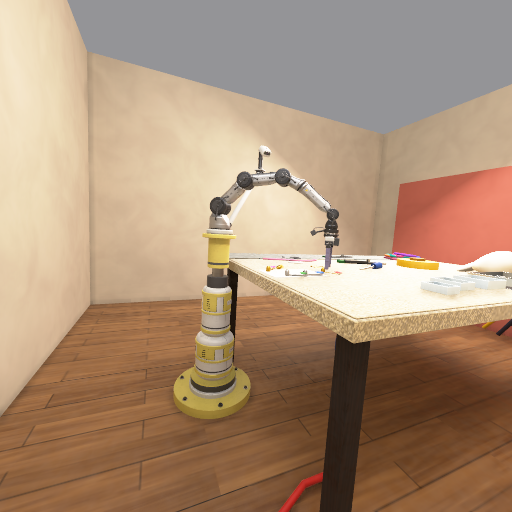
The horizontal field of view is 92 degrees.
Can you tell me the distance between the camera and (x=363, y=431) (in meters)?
1.155

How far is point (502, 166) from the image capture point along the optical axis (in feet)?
8.464

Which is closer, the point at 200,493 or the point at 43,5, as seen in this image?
the point at 200,493

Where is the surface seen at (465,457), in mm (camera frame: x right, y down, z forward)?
(893, 859, 1047)

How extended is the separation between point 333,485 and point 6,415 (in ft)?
4.702

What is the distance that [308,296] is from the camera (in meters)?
0.729

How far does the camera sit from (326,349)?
1954 millimetres

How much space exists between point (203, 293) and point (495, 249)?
3070 millimetres

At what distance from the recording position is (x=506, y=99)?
255.8cm

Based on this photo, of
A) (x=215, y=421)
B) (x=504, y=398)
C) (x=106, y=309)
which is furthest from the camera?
(x=106, y=309)

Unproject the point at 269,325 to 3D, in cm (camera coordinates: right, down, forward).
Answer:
(13.1, 67.3, 238.0)

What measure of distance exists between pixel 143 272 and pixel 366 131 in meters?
3.798

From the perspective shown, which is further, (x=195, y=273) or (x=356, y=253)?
(x=356, y=253)

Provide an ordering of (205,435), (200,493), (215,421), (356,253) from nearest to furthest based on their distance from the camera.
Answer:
(200,493), (205,435), (215,421), (356,253)

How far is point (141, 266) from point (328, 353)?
7.156ft

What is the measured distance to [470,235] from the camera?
9.086 feet

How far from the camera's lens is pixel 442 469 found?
98.6 centimetres

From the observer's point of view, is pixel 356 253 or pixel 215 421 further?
pixel 356 253

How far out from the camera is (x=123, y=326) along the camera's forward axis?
7.087ft

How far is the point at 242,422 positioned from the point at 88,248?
235.4 cm

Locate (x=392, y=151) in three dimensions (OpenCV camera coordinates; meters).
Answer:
(2.101, -1.609, 3.782)

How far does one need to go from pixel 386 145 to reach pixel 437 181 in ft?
3.755

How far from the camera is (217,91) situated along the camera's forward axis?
2.903 m
